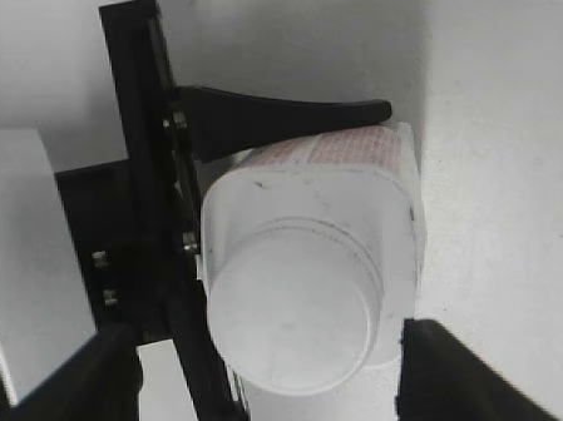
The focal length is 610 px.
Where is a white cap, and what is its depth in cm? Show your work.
Pixel: (295, 291)
Opposite edges: (257, 385), (335, 228)
Span in pixels = √((335 − 257)² + (385 − 228)²) = 175 px
Physical span ≈ 3.9 cm
Distance from the camera = focal length × physical span / span in pixels = 610 × 3.9 / 175 = 13.6 cm
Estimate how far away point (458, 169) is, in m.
0.236
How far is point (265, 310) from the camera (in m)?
0.130
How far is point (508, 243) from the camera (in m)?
0.243
